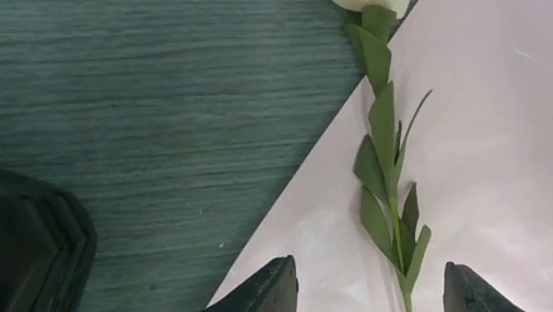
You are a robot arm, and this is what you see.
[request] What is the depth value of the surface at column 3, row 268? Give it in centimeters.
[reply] 13
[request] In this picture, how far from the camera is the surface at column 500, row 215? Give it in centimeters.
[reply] 23
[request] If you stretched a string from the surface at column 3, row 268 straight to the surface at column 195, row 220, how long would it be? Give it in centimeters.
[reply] 10
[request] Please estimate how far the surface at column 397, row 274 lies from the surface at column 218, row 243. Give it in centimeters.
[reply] 7
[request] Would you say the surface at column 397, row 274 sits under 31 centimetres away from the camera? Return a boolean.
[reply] True
